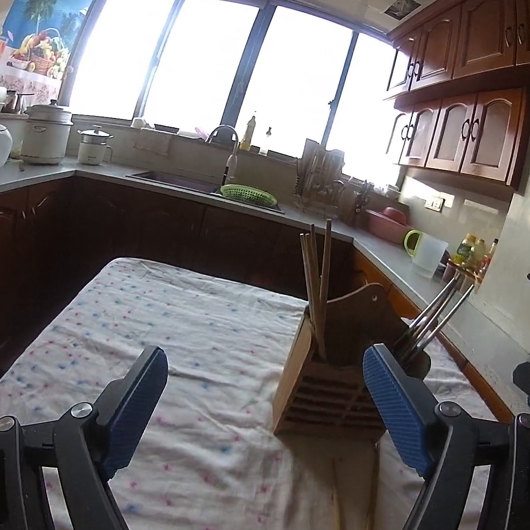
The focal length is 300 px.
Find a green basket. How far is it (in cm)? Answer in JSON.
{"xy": [240, 193], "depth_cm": 143.3}
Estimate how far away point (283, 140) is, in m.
1.914
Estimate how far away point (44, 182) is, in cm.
98.0
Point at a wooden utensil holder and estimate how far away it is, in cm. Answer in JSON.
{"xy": [322, 398], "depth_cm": 29.2}
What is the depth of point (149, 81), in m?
1.699
